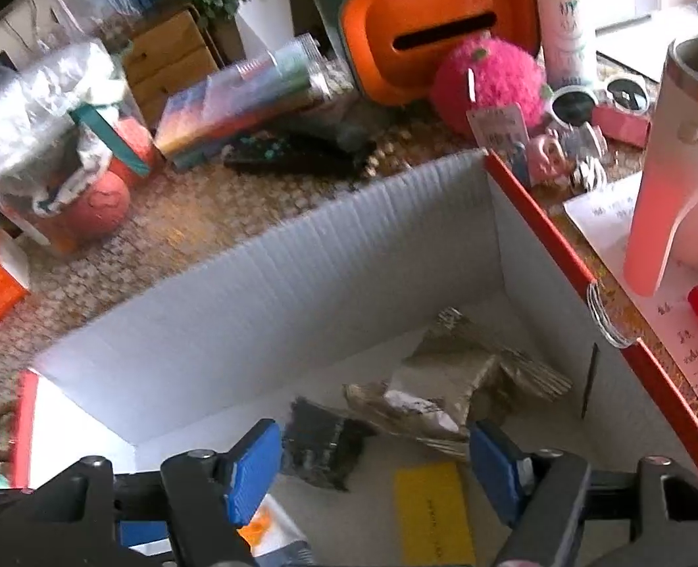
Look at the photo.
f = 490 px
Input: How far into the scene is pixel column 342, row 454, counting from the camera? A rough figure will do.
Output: 24 centimetres
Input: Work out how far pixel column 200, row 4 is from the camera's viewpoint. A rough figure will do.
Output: 134 centimetres
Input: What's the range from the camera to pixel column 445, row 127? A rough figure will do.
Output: 42 centimetres
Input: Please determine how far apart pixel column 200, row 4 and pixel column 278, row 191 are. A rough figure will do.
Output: 128 centimetres
